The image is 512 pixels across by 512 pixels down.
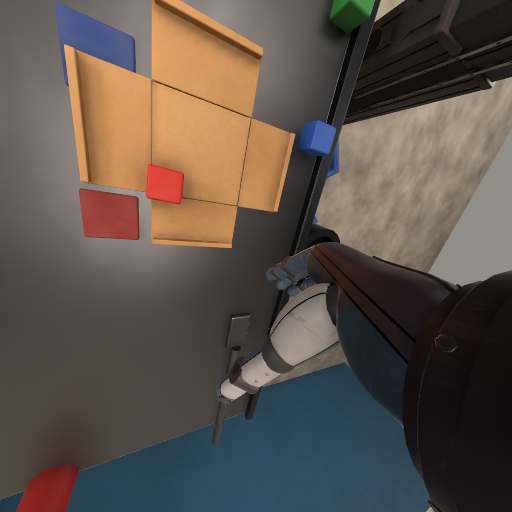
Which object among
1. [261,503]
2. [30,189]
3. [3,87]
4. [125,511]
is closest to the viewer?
[3,87]

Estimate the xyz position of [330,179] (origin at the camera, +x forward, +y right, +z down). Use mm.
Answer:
(1485, 597, -613)

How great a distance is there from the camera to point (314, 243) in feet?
4.379

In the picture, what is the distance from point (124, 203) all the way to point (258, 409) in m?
2.535

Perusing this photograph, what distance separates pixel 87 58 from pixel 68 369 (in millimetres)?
559

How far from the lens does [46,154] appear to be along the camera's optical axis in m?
0.266

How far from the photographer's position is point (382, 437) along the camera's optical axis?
2.060 metres

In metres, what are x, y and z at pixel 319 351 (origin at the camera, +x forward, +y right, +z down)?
(0.075, 0.026, 0.038)

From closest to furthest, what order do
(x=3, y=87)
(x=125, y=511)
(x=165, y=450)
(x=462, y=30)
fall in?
(x=3, y=87)
(x=462, y=30)
(x=125, y=511)
(x=165, y=450)

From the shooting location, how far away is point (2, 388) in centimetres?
36.6

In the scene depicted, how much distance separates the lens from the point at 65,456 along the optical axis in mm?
491

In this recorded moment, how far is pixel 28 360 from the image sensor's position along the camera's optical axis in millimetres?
364

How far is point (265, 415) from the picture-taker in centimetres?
203.3

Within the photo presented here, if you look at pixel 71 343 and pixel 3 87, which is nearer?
pixel 3 87

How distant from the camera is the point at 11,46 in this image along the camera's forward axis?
0.221 m

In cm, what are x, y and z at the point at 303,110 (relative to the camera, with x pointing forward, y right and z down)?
(37.7, 9.7, -29.6)

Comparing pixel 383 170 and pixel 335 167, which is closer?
pixel 335 167

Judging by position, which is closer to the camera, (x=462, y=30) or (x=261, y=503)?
(x=462, y=30)

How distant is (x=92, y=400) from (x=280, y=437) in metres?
2.156

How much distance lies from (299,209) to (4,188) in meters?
0.510

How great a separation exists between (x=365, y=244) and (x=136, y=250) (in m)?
2.145

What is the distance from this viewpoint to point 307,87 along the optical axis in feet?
1.189

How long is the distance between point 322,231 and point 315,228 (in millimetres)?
47
